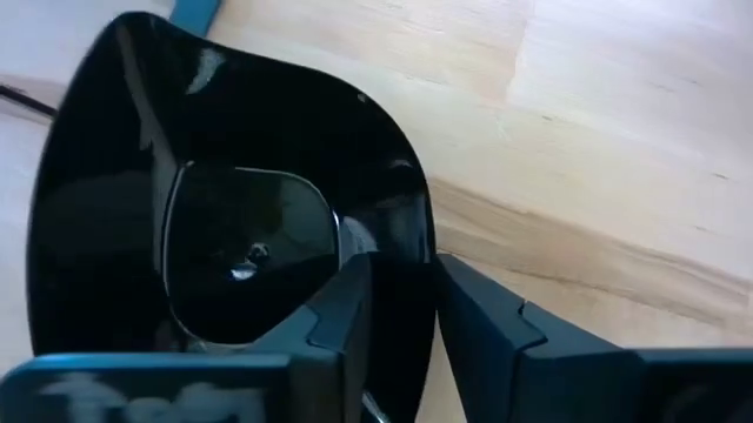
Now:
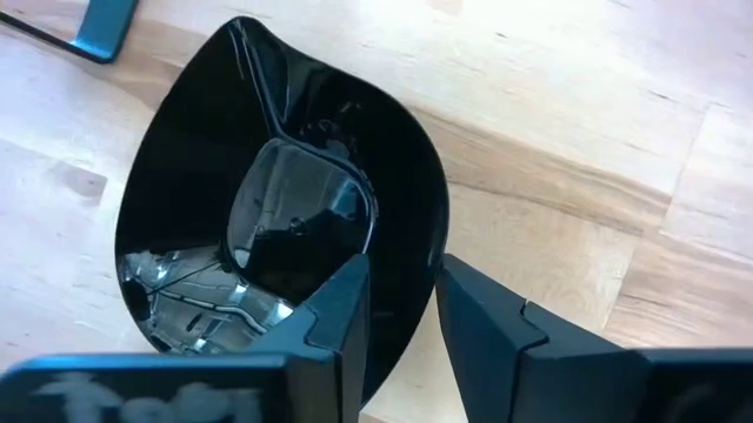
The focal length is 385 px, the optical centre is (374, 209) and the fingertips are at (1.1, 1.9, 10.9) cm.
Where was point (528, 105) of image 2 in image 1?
[578, 185]
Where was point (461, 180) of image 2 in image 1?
[506, 262]
